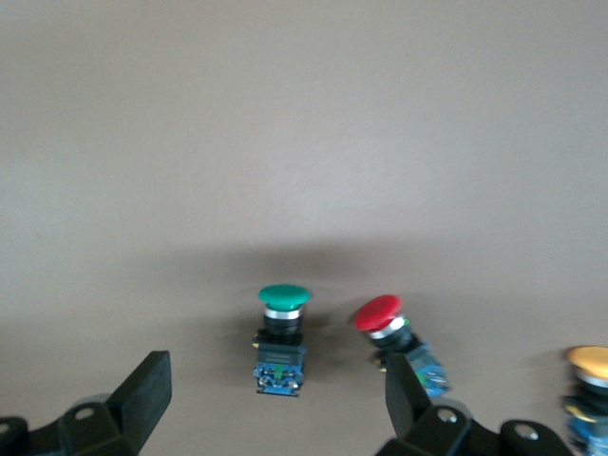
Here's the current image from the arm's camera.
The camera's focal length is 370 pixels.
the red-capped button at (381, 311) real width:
0.04 m
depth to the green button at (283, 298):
0.27 m
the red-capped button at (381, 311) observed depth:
0.27 m
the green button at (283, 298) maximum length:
0.04 m
